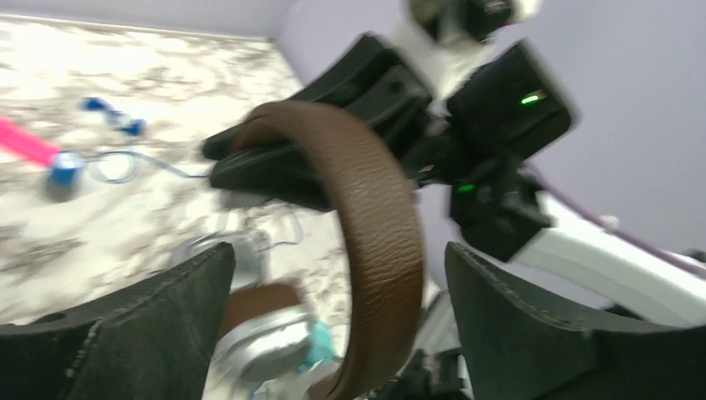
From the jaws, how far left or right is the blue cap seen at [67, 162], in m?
Best guess: 0.297 m to the left.
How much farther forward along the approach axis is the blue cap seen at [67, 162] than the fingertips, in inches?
7.7 in ahead.
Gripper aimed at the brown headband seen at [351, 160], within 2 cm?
No.
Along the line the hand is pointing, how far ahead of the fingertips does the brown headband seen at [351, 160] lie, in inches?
Something like 0.5 in.
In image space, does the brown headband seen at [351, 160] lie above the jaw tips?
Yes.
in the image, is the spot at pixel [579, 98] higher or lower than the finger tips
The spot at pixel [579, 98] is higher in the image.
